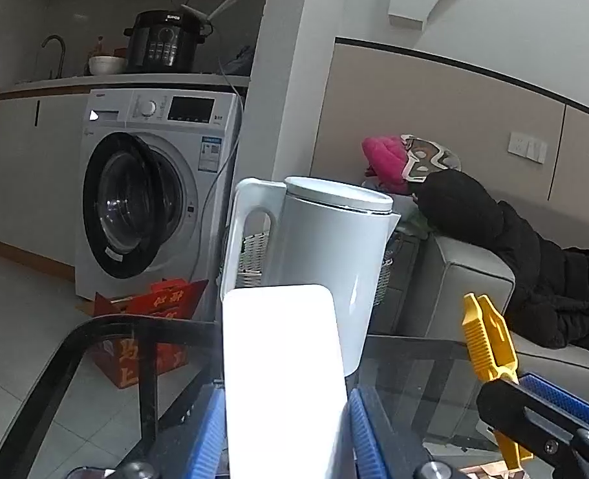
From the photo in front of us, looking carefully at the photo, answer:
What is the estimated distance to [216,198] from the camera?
47.88 inches

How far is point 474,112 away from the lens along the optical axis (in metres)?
1.47

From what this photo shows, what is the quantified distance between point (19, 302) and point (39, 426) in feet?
4.32

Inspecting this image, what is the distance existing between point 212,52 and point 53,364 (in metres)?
1.58

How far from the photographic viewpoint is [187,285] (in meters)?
1.01

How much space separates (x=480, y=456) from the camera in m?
0.34

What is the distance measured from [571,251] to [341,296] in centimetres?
116.2

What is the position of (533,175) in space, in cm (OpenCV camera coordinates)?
(99.5, -29.7, 144.3)

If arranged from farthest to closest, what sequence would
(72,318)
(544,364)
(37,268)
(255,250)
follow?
(37,268) > (72,318) > (255,250) > (544,364)

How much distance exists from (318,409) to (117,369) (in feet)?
3.33

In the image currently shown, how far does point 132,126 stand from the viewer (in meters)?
1.21

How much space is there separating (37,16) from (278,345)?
2.83m

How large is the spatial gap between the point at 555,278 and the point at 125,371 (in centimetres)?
129.7

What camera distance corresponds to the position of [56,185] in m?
1.48

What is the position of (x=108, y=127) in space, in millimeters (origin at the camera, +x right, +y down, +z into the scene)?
(-635, -405, 1233)

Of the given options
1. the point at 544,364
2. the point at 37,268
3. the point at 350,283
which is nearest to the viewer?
the point at 350,283

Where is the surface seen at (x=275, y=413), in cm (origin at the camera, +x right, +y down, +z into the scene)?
(-0.6, 5.3, 11.3)

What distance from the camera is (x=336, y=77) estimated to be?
159.3 centimetres

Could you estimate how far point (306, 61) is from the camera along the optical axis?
4.063 ft

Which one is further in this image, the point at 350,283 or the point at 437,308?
the point at 437,308

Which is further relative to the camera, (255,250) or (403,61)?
(403,61)

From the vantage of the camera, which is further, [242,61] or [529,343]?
[242,61]

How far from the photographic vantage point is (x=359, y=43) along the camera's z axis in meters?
1.55
